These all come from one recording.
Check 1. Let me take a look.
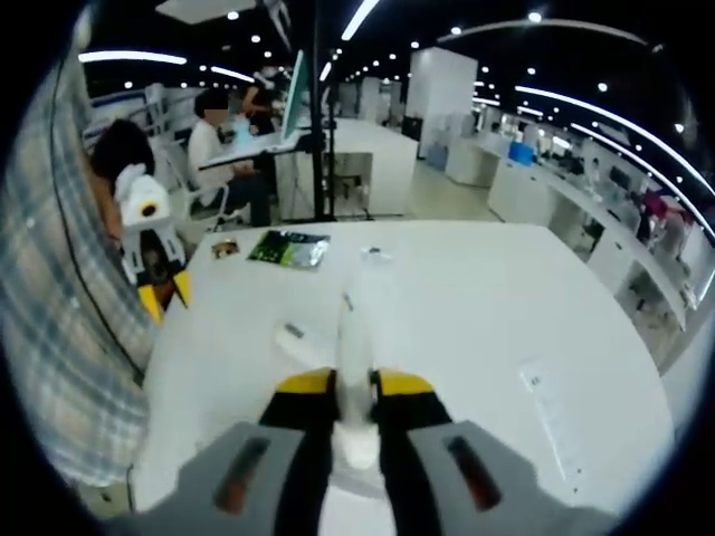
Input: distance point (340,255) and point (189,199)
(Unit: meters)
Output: 1.50m
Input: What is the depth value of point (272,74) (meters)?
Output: 1.52m
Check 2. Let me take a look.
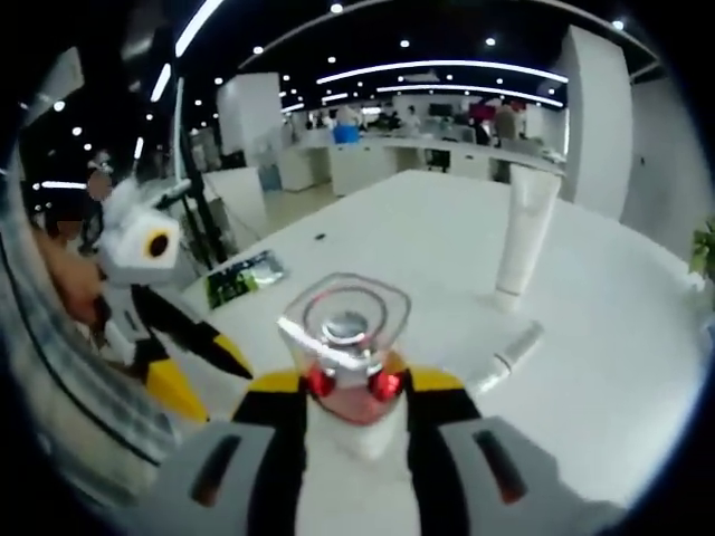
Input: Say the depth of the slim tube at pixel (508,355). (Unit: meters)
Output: 0.18m
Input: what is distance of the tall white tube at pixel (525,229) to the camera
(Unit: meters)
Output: 0.20m
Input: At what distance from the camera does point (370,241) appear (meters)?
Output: 0.45m
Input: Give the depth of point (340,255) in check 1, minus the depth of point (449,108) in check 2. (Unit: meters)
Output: -3.59m
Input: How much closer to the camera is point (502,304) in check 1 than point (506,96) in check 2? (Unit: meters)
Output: 3.33m
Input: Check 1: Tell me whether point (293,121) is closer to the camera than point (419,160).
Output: yes
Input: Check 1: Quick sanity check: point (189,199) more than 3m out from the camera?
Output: no
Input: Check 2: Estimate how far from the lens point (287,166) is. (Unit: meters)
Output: 3.27m
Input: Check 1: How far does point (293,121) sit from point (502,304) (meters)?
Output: 0.67m
